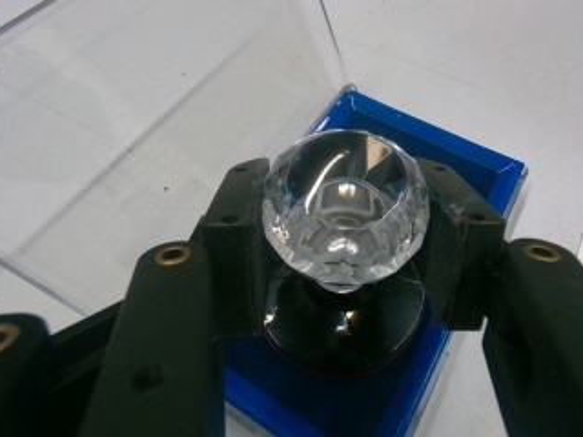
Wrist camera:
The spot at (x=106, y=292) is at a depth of 15 cm.
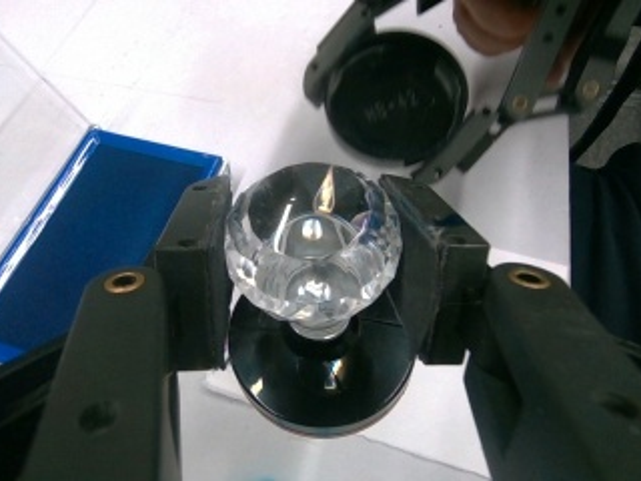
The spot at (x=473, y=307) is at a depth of 8 cm.
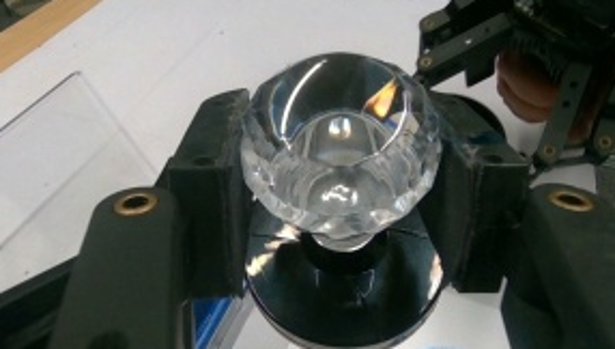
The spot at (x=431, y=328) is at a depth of 24 cm.
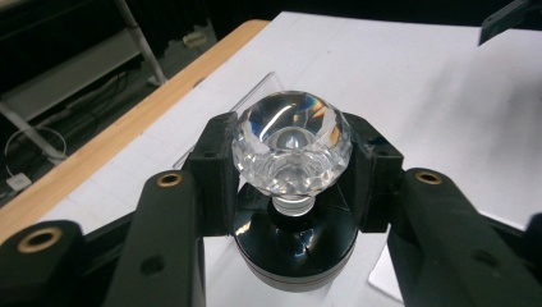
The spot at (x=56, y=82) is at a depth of 140 cm.
